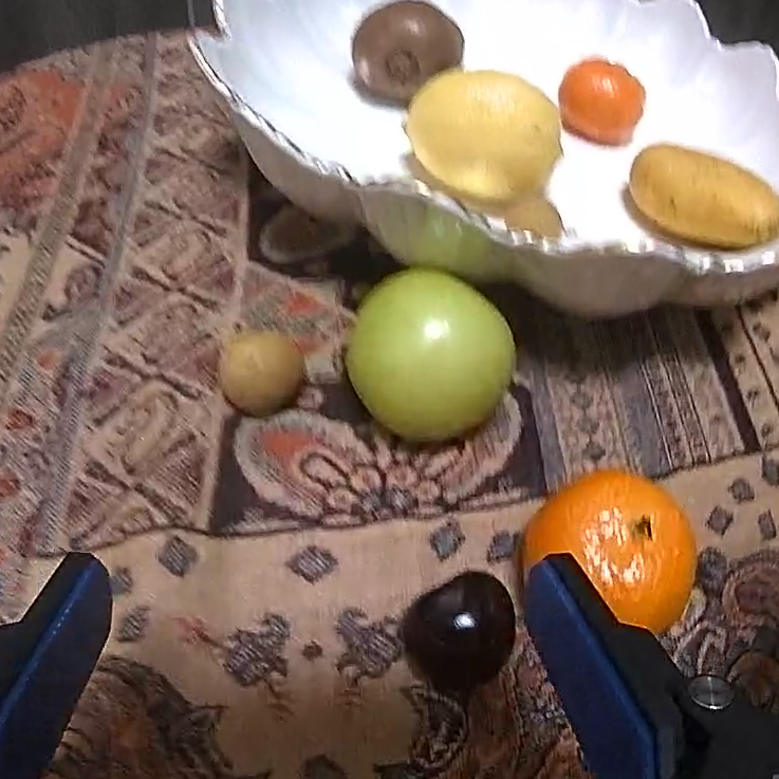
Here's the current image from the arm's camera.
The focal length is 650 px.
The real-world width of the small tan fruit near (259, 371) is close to 2.6 cm.
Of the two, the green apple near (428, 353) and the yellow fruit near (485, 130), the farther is the yellow fruit.
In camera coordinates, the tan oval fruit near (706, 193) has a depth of 21.0 cm.
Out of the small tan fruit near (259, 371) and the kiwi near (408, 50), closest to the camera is the small tan fruit.
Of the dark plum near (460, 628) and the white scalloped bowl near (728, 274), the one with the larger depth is the white scalloped bowl.
